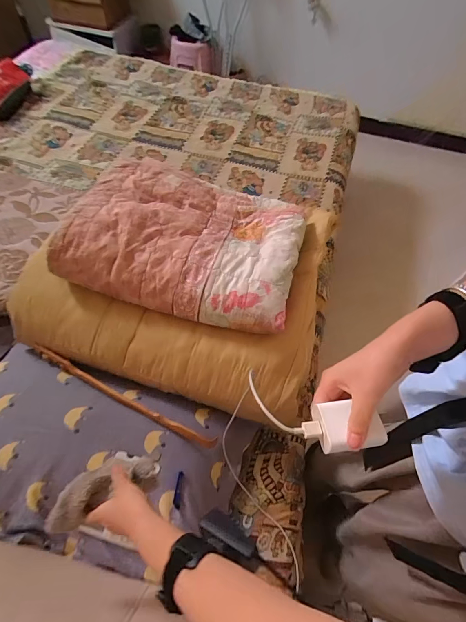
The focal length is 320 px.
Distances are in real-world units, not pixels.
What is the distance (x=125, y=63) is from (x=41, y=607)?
2.220 metres

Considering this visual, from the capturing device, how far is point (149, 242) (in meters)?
0.680

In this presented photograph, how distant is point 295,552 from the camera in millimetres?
672

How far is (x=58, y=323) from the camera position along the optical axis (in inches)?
27.47

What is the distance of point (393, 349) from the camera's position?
0.314 m

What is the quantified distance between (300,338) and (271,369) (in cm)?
10.3

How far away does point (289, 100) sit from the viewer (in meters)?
1.689

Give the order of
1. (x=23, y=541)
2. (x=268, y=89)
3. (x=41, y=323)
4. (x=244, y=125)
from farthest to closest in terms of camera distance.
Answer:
(x=268, y=89) > (x=244, y=125) > (x=41, y=323) > (x=23, y=541)

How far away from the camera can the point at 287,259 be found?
702mm

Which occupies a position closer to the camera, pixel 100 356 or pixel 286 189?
pixel 100 356

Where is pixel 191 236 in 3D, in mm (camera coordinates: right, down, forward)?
(-95, -168, 723)

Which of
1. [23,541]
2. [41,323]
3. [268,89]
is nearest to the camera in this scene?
[23,541]

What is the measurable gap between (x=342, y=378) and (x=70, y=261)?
0.564 metres

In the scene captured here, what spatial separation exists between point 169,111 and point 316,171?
0.836 meters

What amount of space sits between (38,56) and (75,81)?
1.180ft

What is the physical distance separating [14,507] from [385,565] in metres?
0.676

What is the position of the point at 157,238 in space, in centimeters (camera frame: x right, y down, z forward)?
(-16.3, -15.7, 69.2)

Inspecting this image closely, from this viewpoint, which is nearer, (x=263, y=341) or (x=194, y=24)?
(x=263, y=341)

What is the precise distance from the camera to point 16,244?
35.16 inches

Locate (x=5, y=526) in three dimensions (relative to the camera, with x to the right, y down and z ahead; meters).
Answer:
(-0.412, 0.391, 0.572)

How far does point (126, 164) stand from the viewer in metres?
0.809

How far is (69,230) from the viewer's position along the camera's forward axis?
65.2 centimetres
